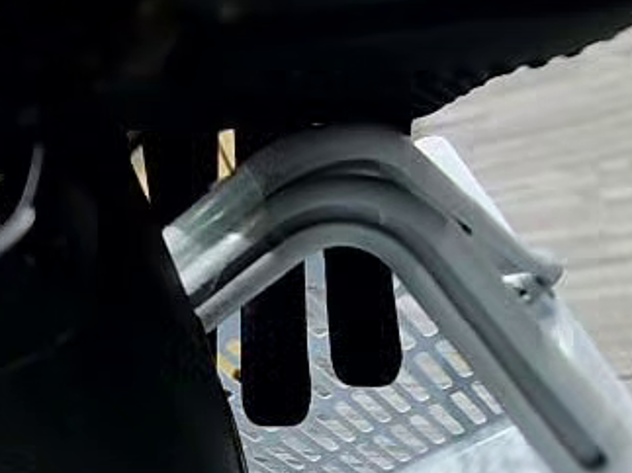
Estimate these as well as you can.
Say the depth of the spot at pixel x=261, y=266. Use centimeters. Around 8.5 centimeters.
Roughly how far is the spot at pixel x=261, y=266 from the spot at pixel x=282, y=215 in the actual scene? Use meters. ~0.008 meters
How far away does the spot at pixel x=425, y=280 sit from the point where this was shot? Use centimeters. Approximately 8.8 centimeters.
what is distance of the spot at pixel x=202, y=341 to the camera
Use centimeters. Close to 7.3 centimeters.
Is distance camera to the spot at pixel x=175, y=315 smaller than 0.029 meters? no
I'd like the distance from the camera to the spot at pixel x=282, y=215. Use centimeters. It's 8.3 centimeters away.
